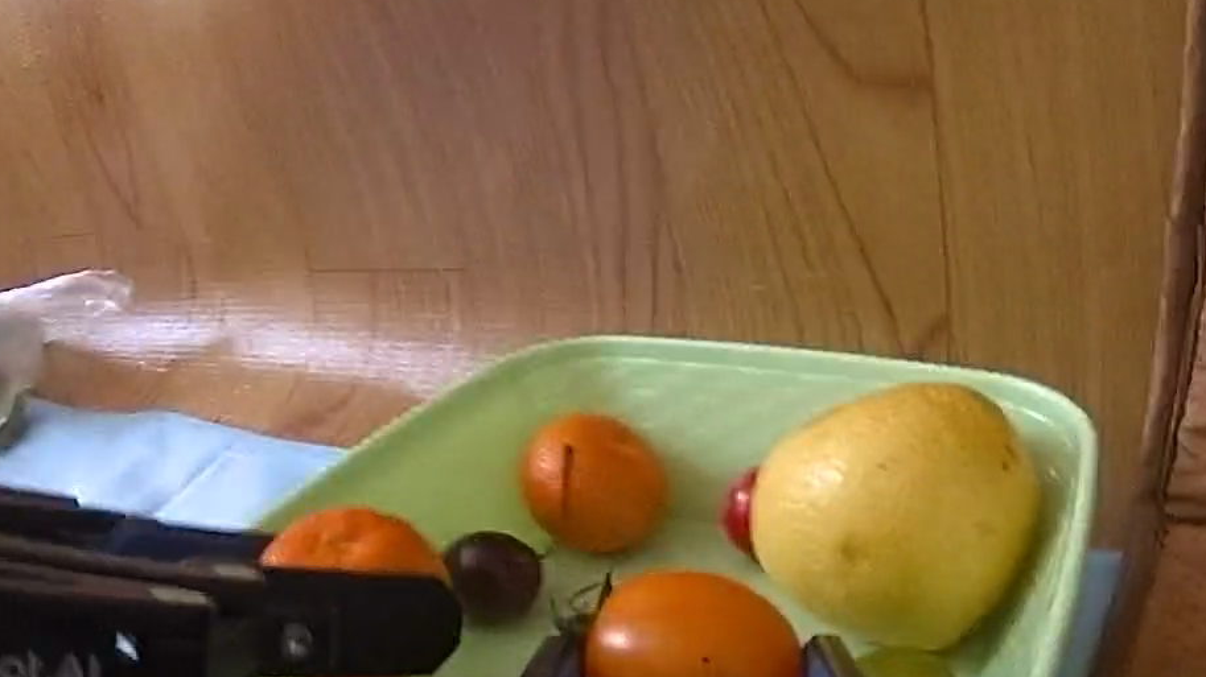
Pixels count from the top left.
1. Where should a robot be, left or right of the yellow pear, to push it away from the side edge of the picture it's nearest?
Right.
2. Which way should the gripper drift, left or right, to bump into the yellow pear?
Right.
